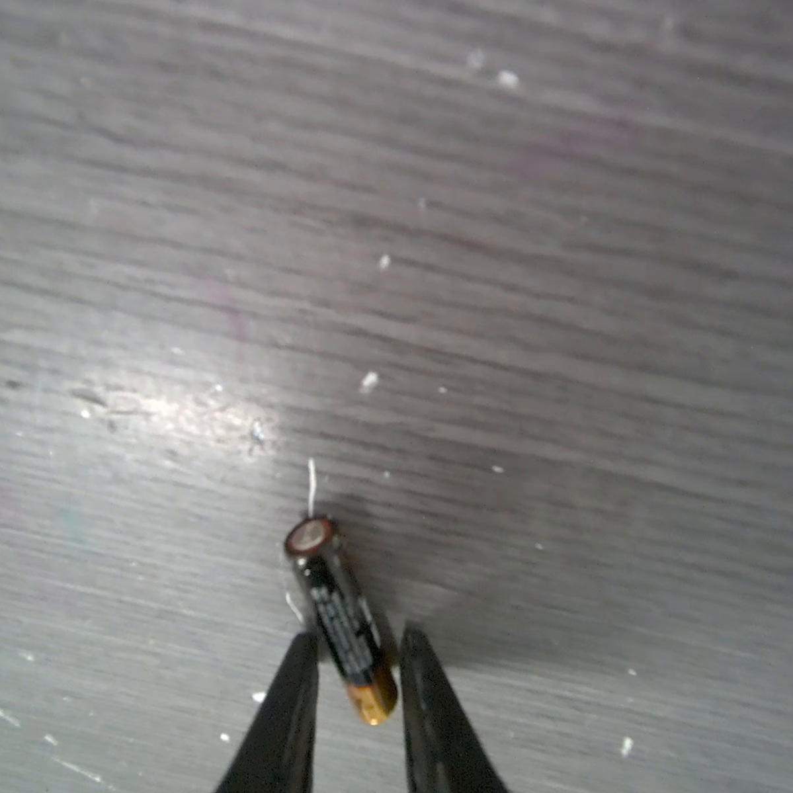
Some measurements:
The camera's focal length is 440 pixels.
Input: Looking at this picture, how long is the battery?
A. 43 mm
B. 91 mm
Output: A
Input: What is the distance between the camera and the battery?
A. 39 mm
B. 77 mm
C. 10 mm
D. 19 mm
Output: B
